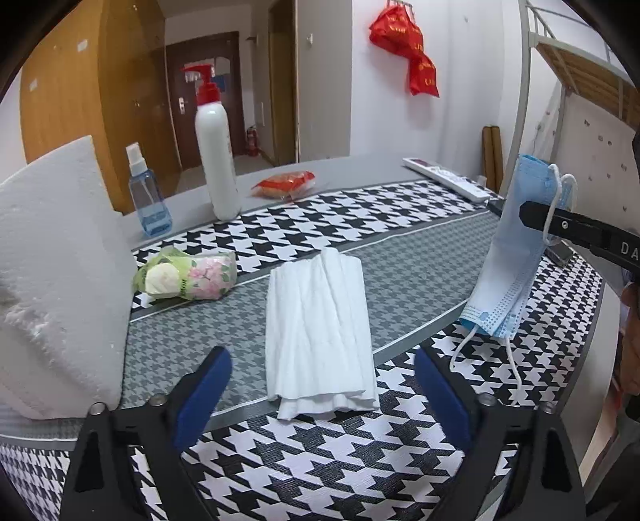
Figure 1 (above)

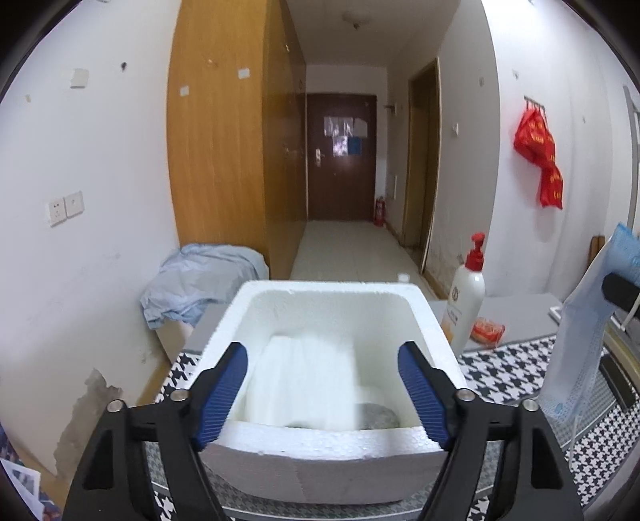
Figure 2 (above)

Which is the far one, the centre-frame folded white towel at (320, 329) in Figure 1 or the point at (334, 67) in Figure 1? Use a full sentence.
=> Out of the centre-frame folded white towel at (320, 329) in Figure 1 and the point at (334, 67) in Figure 1, the one further from the camera is the point at (334, 67) in Figure 1.
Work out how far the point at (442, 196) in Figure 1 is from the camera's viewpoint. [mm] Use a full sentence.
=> The distance from the camera to the point at (442, 196) in Figure 1 is 346 mm.
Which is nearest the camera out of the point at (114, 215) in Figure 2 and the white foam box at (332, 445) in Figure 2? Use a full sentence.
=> Depth-wise, of the point at (114, 215) in Figure 2 and the white foam box at (332, 445) in Figure 2, the nearer is the white foam box at (332, 445) in Figure 2.
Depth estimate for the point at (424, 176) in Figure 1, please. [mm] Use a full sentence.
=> Seen from the camera, the point at (424, 176) in Figure 1 lies at a depth of 412 mm.
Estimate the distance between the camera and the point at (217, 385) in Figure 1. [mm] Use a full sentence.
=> Seen from the camera, the point at (217, 385) in Figure 1 lies at a depth of 95 mm.
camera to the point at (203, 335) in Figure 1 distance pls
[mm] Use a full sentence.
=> The point at (203, 335) in Figure 1 sits 166 mm from the camera.
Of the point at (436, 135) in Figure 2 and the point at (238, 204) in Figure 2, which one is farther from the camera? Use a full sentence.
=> Of the pair the point at (238, 204) in Figure 2 and the point at (436, 135) in Figure 2, the one farther out is the point at (436, 135) in Figure 2.
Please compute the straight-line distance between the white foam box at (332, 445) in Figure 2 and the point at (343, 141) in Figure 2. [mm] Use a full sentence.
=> distance from the white foam box at (332, 445) in Figure 2 to the point at (343, 141) in Figure 2 is roughly 3828 mm
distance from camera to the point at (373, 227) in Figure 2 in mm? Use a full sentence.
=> The distance from the camera to the point at (373, 227) in Figure 2 is 3542 mm.
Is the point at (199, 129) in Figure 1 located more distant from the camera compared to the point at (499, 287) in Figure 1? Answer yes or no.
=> yes
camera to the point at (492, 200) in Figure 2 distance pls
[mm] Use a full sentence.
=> The range from the camera to the point at (492, 200) in Figure 2 is 1105 mm.
